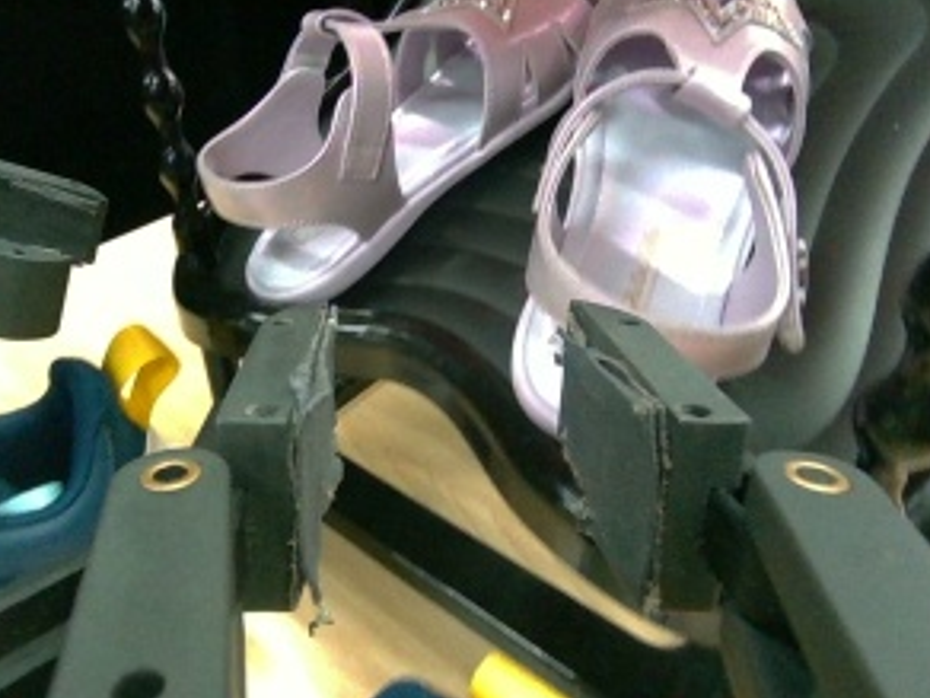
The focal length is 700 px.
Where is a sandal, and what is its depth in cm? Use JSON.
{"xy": [332, 186], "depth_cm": 22.4}
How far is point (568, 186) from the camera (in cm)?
20.9
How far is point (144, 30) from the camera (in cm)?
24.5
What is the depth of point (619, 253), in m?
0.199
